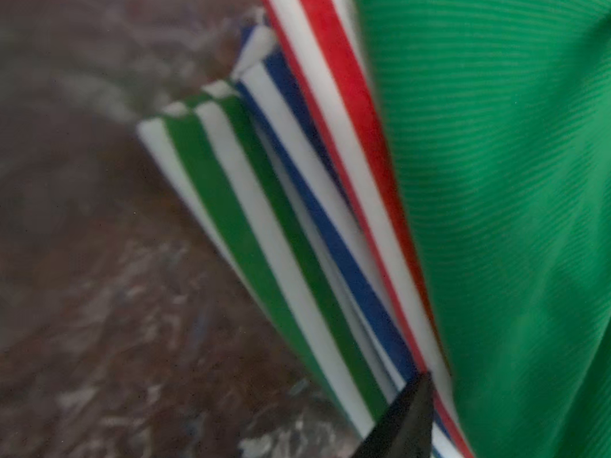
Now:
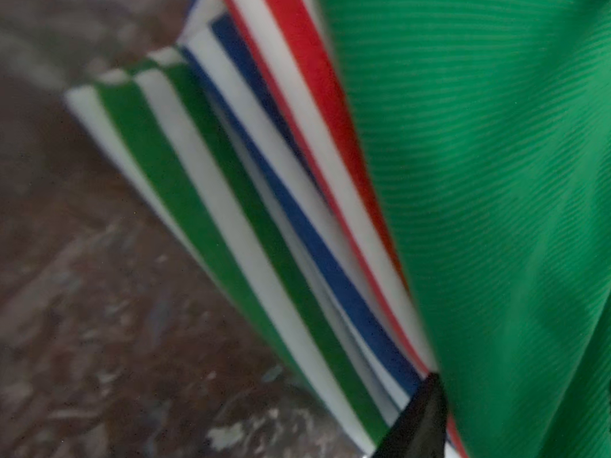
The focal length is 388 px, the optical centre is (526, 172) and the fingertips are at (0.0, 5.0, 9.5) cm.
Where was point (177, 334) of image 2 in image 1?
[215, 346]
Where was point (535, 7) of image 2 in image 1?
[550, 43]
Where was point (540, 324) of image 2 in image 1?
[549, 334]
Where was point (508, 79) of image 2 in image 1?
[528, 114]
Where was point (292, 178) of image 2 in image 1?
[329, 200]
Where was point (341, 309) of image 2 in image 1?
[366, 323]
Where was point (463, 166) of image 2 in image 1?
[485, 189]
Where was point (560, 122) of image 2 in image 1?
[571, 148]
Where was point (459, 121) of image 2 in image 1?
[483, 148]
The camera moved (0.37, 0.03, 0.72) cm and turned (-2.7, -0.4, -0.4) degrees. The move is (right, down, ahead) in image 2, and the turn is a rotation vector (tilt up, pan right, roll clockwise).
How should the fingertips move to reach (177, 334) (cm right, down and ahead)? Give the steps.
Match in image 1: (215, 346)
Lens distortion: small
Corrected for the turn = (215, 346) rotated by (2.7, 0.4, 0.4) degrees = (224, 322)
Shift in x = 224 - 177 = 47 px
Pixels from centre = 224 - 526 = -302 px
Depth = (focal length * move right - pixels from centre * move ahead) / shift = (388 * 0.37 - (-302) * 0.72) / 47 = (143.56 - (-217.44)) / 47 = 361 / 47 = 7.7 cm
Right of the camera ≈ -6.9 cm
Down from the camera ≈ 3.0 cm
From the fingertips = (right, down, depth) - fingertips = (-6.9, 3.0, 7.7) - (0.0, 5.0, 9.5) = (-6.9, -2.0, -1.8) cm
If I closed now, would that point be between the fingertips? no
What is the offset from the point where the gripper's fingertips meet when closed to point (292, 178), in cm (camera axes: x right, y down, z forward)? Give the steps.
Match in image 1: (329, 200)
Lens distortion: small
Corrected for the turn = (329, 200) rotated by (2.7, 0.4, 0.4) degrees = (333, 180)
Shift in x = 333 - 292 = 41 px
Pixels from centre = 333 - 526 = -193 px
Depth = (focal length * move right - pixels from centre * move ahead) / shift = (388 * 0.37 - (-193) * 0.72) / 41 = (143.56 - (-138.96)) / 41 = 282.52 / 41 = 6.9 cm
Right of the camera = (x - centre x) * depth / focal length = (292 - 526) * 6.9 / 388 = -4.2 cm
Down from the camera = (y - centre y) * depth / focal length = (178 - 172) * 6.9 / 388 = 0.1 cm
From the fingertips = (right, down, depth) - fingertips = (-4.2, 0.1, 6.9) - (0.0, 5.0, 9.5) = (-4.2, -4.9, -2.6) cm
If I closed now, would that point be between the fingertips? no
